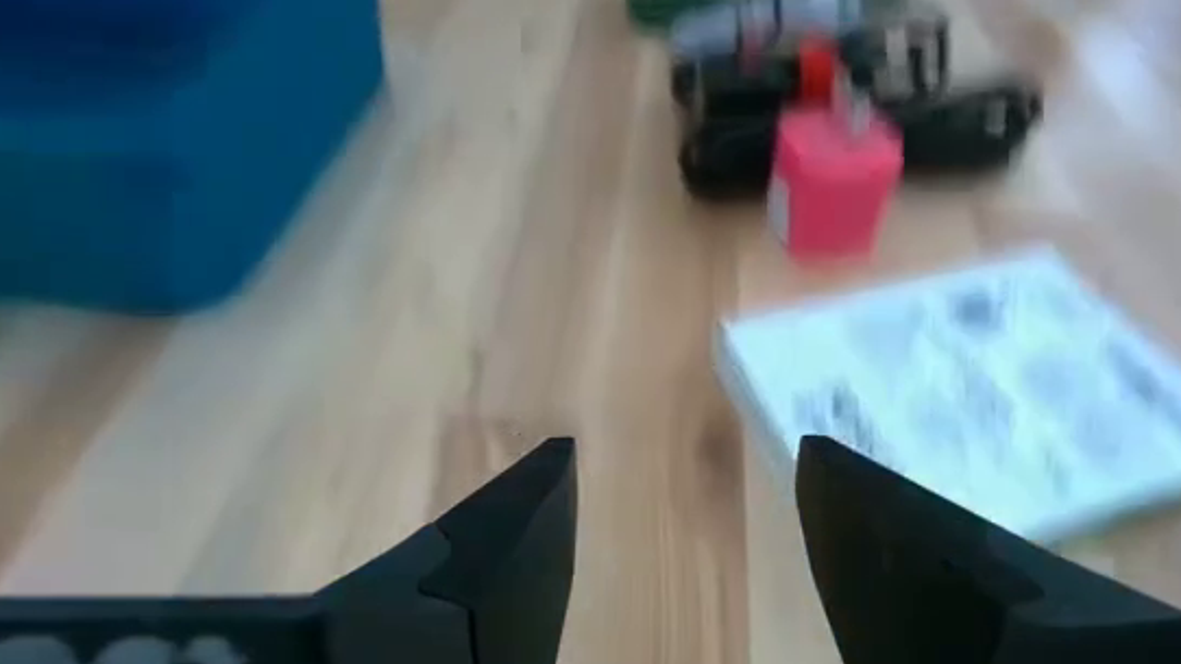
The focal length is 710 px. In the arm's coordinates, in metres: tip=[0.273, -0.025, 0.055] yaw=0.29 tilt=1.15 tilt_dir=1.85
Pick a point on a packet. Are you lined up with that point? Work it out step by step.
Packet: at (992, 390)
Where the gripper would land if lowered vertically: (667, 650)
Gap right in the image ≈ 0.089 m
Gap up in the image ≈ 0.063 m
Image right, in the arm's axes = (cos(yaw), sin(yaw)) = (cos(0.29), sin(0.29)) = (0.958, 0.286)
Image up, in the arm's axes = (-sin(yaw), cos(yaw)) = (-0.286, 0.958)
Move = gap right × image right + gap up × image up = 0.089 × (0.958, 0.286) + 0.063 × (-0.286, 0.958) = (0.067, 0.086) m
Goal = tip + move = (0.273, -0.025) + (0.067, 0.086) = (0.340, 0.061) m
Distance to move = √(0.067² + 0.086²) = 0.109 m
Lined up (within 0.02 m)? 0.109 ≥ 0.02, so no
